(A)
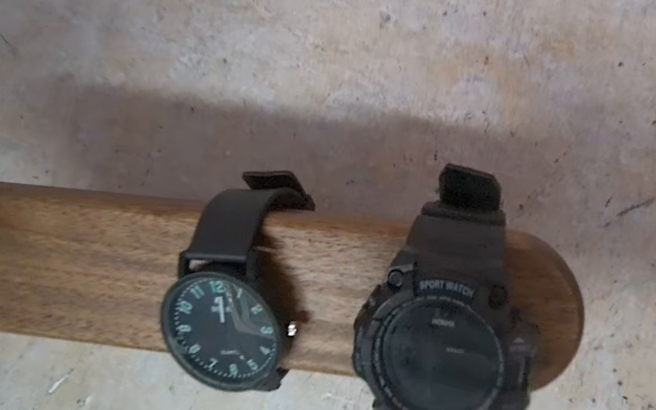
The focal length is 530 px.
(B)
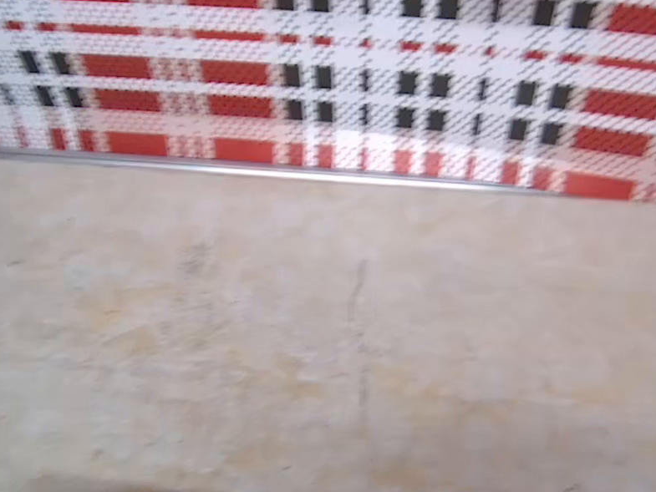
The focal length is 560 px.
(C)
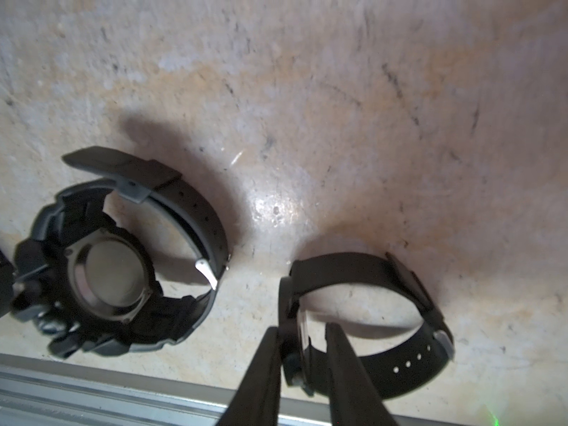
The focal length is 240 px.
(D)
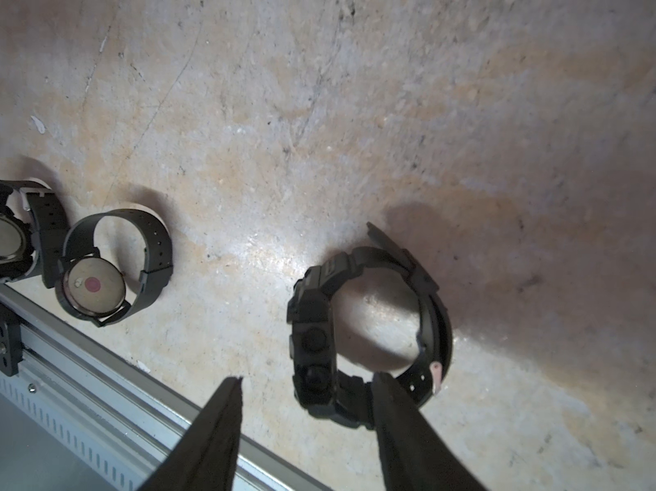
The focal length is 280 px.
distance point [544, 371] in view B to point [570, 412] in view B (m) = 0.03
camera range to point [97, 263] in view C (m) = 0.11
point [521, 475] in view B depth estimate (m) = 0.33
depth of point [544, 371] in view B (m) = 0.39
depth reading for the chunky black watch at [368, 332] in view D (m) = 0.15
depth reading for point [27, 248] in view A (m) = 0.21
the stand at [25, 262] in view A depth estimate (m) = 0.21
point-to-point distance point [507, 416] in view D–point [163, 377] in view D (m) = 0.22
